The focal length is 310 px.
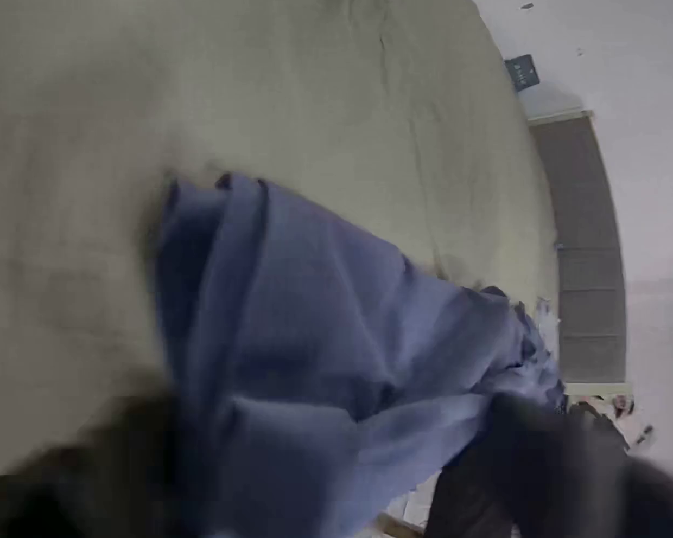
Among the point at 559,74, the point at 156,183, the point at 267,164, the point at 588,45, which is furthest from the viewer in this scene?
the point at 559,74

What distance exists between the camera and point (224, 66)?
0.349 feet

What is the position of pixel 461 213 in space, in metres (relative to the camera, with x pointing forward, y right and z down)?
(0.276, 0.119, -0.053)

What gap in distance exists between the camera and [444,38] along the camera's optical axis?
0.32 m

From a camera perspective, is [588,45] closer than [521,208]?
No

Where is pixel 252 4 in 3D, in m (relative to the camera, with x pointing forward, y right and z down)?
(0.112, -0.044, -0.130)

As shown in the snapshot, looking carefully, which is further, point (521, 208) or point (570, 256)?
point (570, 256)

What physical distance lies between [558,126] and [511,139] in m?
0.80

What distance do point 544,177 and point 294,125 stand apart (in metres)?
1.21

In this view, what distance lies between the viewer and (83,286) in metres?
0.07

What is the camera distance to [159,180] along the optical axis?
92mm

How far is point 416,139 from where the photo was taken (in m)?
0.22

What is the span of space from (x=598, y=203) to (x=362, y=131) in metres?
1.21

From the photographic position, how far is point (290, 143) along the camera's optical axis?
0.13 m

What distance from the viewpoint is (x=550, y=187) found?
3.306 ft

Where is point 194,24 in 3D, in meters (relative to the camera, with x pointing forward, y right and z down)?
(0.094, -0.062, -0.101)

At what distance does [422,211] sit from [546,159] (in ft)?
4.06

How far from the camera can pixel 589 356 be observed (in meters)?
0.77

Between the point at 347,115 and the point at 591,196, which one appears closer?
the point at 347,115

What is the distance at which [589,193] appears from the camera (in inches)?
35.31

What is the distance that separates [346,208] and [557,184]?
1.24m

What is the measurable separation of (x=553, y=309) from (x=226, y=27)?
108.6 cm

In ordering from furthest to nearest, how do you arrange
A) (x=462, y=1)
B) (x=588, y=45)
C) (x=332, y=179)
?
(x=588, y=45) → (x=462, y=1) → (x=332, y=179)
